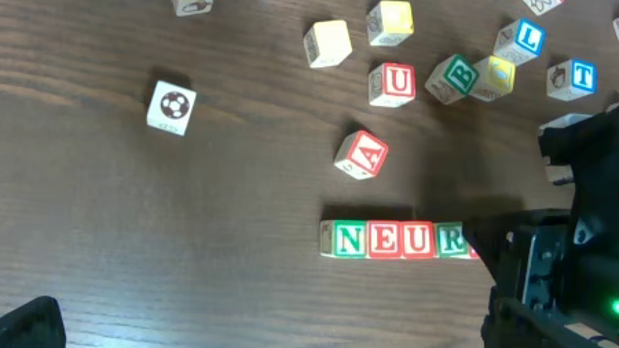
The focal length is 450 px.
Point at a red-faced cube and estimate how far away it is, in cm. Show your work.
Location: (394, 77)
Opposite edges: (369, 85), (414, 85)
Span in pixels = 414 - 369 = 45 px
Actual span ≈ 3.9 cm
Distance from the camera = focal length * actual span / span in pixels = 450 * 3.9 / 45 = 39.0 cm
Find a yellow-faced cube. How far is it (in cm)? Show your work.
Location: (326, 40)
Opposite edges: (304, 47), (349, 40)
Span in pixels = sqrt((349 - 304)^2 + (47 - 40)^2) = 46 px
Actual span ≈ 4.0 cm
Distance from the camera = focal length * actual span / span in pixels = 450 * 4.0 / 46 = 39.1 cm
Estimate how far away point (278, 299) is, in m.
0.368
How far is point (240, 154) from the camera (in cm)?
37.7
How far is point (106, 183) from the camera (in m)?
0.348
